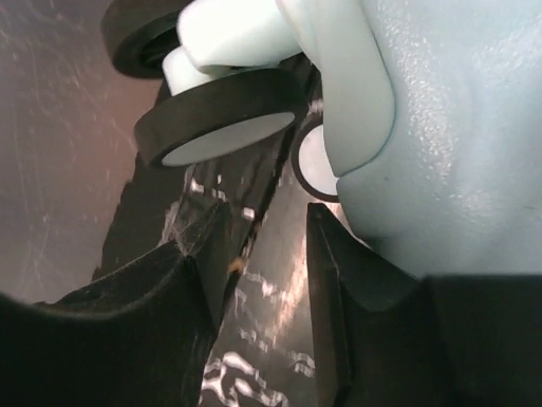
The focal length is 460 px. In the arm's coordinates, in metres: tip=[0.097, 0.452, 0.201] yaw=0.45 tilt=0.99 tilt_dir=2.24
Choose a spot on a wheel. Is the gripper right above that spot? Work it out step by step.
Wheel: at (212, 119)
Where the gripper would land: (360, 204)
Error right in the image ≈ -0.002 m
Error up in the image ≈ 0.025 m
Image right, in the arm's axes = (cos(yaw), sin(yaw)) = (cos(0.45), sin(0.45)) = (0.900, 0.435)
Image up, in the arm's axes = (-sin(yaw), cos(yaw)) = (-0.435, 0.900)
Move = error right × image right + error up × image up = -0.002 × (0.900, 0.435) + 0.025 × (-0.435, 0.900) = (-0.013, 0.022) m
New position = tip + move = (0.097, 0.452) + (-0.013, 0.022) = (0.084, 0.474) m
Length of the move = √((-0.013)² + 0.022²) = 0.026 m
Lined up (within 0.02 m)? 0.026 ≥ 0.02, so no
